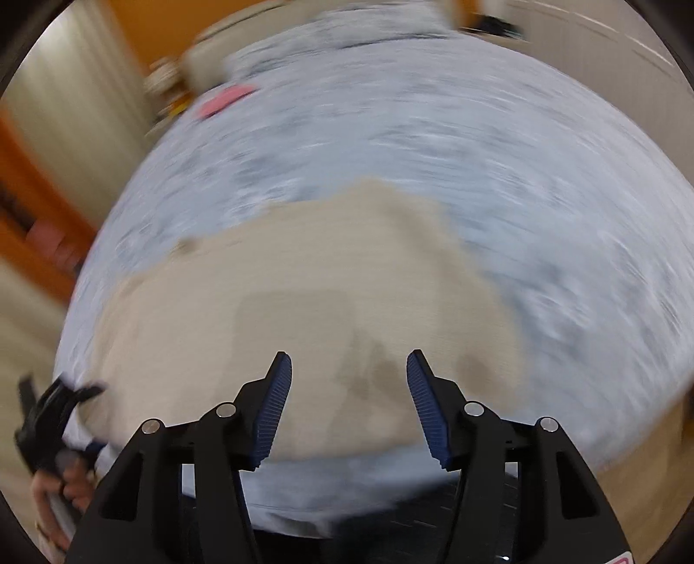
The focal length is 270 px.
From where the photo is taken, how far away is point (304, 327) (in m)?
0.242

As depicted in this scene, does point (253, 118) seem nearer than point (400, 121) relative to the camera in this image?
No

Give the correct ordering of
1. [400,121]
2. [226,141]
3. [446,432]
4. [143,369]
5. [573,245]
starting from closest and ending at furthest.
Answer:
[446,432] < [573,245] < [143,369] < [400,121] < [226,141]

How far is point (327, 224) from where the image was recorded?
301mm

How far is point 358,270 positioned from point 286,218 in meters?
0.131

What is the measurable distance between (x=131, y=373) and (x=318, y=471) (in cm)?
29.5

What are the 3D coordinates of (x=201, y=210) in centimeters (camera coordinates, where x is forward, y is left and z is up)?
(40.4, 25.8, 14.2)

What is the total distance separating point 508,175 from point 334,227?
9.29 inches

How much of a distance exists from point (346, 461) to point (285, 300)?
6.36 inches

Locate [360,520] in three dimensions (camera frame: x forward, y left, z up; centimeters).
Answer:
(15.3, -0.9, -17.9)

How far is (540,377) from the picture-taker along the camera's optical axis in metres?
0.169

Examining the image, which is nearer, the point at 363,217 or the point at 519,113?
the point at 363,217

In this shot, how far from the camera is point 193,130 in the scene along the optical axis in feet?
2.428

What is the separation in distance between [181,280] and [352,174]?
0.908 ft

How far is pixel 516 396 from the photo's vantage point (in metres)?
0.169

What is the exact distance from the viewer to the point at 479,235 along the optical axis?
0.815ft

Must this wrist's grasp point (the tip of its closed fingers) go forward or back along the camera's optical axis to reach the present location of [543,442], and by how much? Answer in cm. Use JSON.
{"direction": "back", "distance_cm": 7.6}

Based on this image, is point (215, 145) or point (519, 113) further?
point (215, 145)

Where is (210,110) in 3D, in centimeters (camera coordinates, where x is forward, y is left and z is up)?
(76.3, 53.9, 70.3)

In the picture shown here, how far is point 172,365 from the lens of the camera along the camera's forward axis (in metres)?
0.258

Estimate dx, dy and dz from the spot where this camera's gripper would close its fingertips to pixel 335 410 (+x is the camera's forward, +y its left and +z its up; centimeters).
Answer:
(6.7, 1.1, -5.7)

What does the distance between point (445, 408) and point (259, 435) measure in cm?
6.0

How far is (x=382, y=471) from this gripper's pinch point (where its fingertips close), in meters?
0.109

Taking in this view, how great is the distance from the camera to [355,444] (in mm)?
180

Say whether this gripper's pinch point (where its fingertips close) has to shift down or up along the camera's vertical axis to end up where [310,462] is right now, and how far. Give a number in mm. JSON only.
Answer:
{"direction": "down", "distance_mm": 102}

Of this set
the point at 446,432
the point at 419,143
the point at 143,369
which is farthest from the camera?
the point at 419,143

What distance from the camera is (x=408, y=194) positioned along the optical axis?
296 mm
